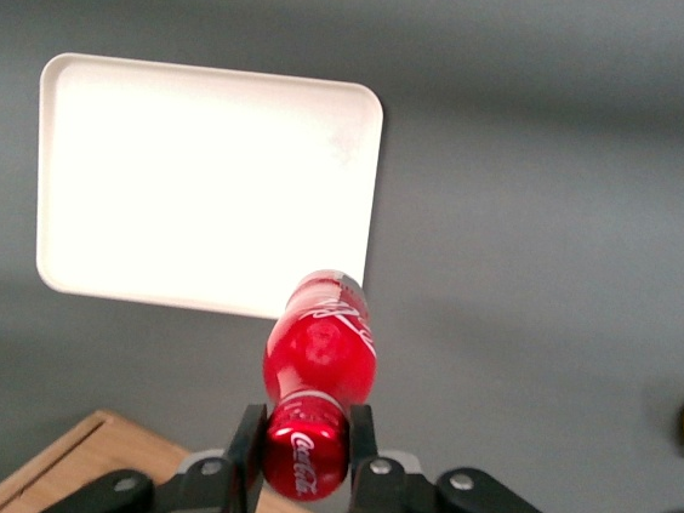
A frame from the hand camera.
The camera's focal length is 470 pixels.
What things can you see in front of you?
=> I can see a bottle, a tray, a wooden object and my gripper's fingers on a grey surface.
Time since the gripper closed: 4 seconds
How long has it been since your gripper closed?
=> It has been 4 seconds since my gripper closed.
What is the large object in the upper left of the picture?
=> It is a white rectangular tray with rounded corners.
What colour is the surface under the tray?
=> Dark grey
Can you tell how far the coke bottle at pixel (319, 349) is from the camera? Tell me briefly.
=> Roughly 17.7 cm.
